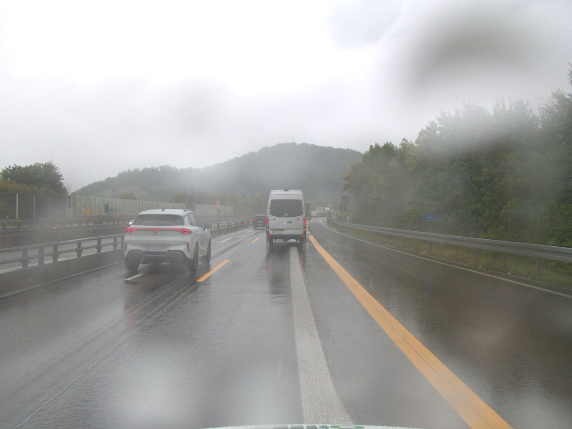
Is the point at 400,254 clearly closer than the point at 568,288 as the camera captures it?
No

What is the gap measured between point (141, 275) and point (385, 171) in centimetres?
3900

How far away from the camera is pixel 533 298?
47.8 feet

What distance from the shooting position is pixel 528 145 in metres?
24.2

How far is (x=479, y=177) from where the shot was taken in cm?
2705

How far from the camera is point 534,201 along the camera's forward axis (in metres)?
22.6

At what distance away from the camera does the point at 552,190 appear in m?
22.1

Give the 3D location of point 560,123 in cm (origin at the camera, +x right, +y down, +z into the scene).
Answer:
(948, -300, 1992)

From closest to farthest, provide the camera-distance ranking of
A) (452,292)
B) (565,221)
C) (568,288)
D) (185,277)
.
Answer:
(568,288) → (185,277) → (565,221) → (452,292)

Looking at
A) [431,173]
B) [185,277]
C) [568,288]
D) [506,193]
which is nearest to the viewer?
[568,288]

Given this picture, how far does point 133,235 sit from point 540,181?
1518 centimetres

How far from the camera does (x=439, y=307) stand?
2335 cm

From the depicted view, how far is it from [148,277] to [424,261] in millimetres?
13380

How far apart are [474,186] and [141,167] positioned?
63.9ft

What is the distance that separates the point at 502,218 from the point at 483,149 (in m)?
3.84

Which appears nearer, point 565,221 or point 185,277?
point 185,277

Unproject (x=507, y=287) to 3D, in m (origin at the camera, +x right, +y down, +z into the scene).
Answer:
(6.26, 1.96, 16.30)

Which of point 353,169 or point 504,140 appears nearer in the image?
point 504,140

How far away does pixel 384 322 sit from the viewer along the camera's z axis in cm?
819

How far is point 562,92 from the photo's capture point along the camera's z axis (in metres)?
21.4

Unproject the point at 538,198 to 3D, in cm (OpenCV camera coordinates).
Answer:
(996, -58, 2271)

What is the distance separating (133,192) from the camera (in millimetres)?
14033

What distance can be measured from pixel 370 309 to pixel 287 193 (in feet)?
59.8
